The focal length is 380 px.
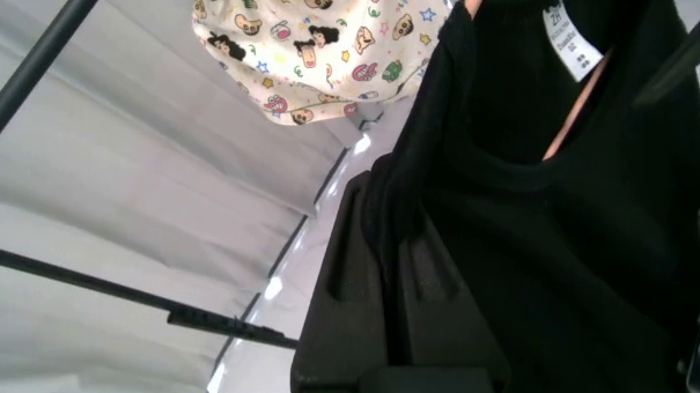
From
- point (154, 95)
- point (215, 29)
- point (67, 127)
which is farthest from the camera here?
point (154, 95)

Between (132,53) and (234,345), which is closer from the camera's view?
(132,53)

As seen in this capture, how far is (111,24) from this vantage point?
1102 mm

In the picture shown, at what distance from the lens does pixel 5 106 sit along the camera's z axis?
0.476 metres

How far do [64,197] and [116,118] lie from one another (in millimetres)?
294

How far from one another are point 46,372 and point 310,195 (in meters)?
1.133

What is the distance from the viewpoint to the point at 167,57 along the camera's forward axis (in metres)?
1.230

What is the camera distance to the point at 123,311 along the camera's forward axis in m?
1.369

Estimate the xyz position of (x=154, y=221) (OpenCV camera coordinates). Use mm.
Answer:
(-714, 92, 1341)

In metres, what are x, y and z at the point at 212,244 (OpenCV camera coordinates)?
(-0.562, 0.198, 1.508)

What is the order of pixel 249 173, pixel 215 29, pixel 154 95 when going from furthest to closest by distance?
pixel 249 173 → pixel 154 95 → pixel 215 29

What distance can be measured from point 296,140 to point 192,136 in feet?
1.451

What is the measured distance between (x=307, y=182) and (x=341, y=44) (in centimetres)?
102.8

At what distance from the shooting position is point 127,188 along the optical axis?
1256mm

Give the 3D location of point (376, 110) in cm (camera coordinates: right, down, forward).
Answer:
(12.4, -39.7, 172.4)

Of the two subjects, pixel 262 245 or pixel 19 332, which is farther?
pixel 262 245

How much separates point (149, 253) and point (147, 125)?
18.25 inches

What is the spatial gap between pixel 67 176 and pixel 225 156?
50.7 cm

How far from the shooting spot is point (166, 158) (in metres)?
1.313

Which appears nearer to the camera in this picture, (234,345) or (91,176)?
(91,176)

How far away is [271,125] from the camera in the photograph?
5.029 feet

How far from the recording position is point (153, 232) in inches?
52.85

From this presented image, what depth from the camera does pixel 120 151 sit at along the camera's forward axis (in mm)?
1211
